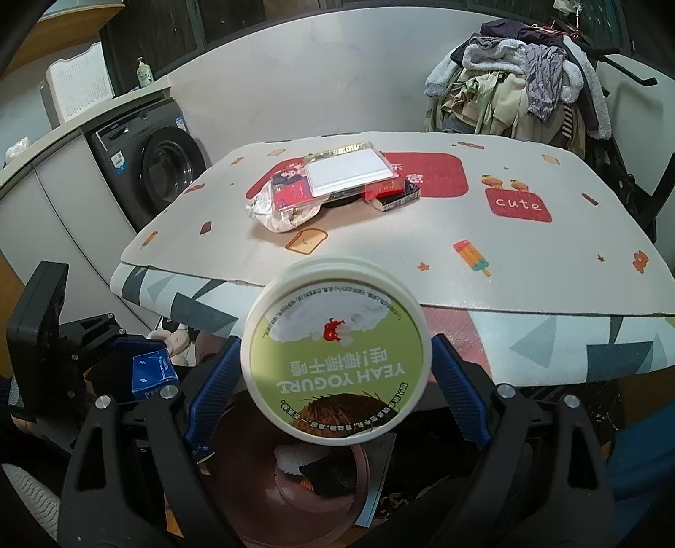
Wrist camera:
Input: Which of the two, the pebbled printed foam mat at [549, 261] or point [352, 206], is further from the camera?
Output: That's point [352, 206].
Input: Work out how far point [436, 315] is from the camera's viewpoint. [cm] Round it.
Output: Estimated at 20 cm.
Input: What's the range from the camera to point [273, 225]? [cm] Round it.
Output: Depth: 30 cm.
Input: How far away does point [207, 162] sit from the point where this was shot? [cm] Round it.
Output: Depth: 128 cm.
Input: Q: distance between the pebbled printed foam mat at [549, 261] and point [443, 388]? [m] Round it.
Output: They're about 0.22 m apart.
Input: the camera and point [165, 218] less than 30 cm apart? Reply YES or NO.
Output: NO
